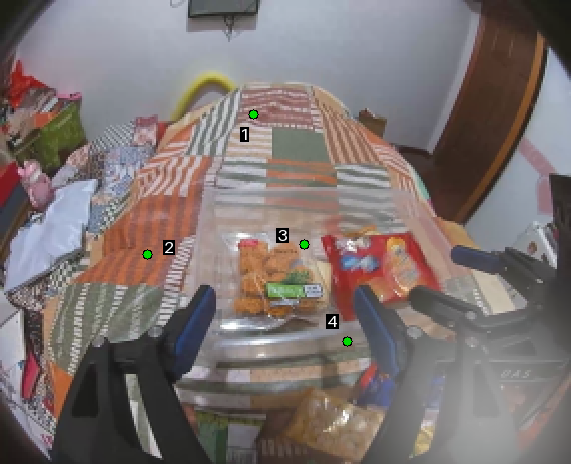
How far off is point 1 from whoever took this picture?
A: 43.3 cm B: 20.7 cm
A: 43.3 cm

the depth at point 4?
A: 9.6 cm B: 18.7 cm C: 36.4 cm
B: 18.7 cm

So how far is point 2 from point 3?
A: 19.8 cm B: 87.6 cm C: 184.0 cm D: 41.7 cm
A: 19.8 cm

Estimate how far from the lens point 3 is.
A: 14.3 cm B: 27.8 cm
B: 27.8 cm

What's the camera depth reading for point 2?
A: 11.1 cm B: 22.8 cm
B: 22.8 cm

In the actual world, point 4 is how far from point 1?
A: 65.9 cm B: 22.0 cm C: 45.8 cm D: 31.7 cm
C: 45.8 cm

